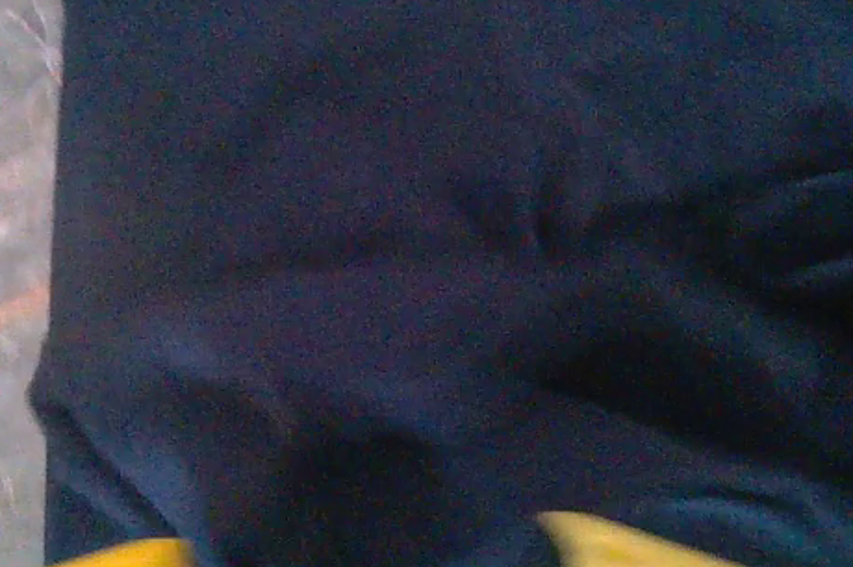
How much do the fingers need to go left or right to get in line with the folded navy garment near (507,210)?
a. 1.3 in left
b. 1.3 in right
b.
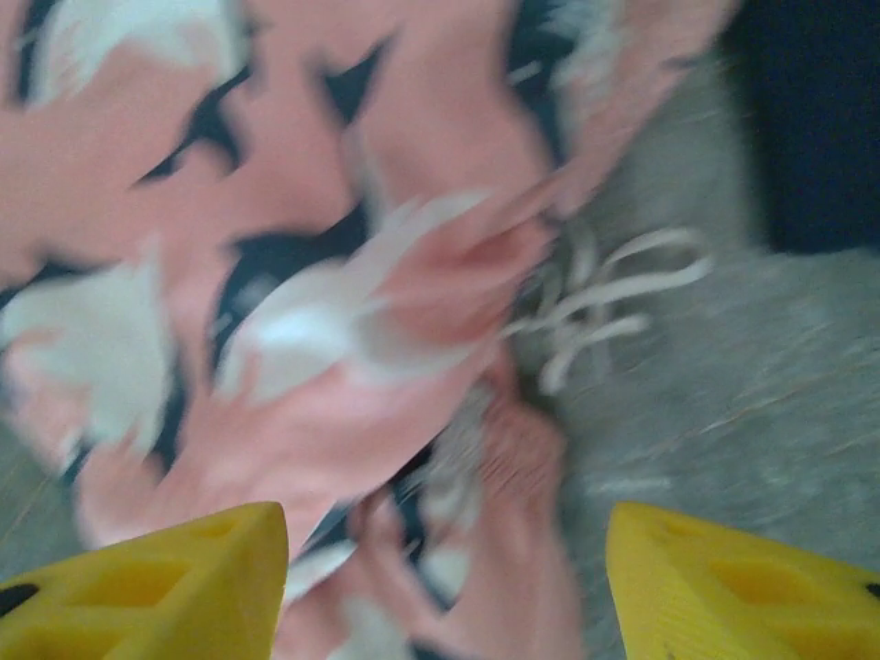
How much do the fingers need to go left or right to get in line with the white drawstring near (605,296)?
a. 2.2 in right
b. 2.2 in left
a.
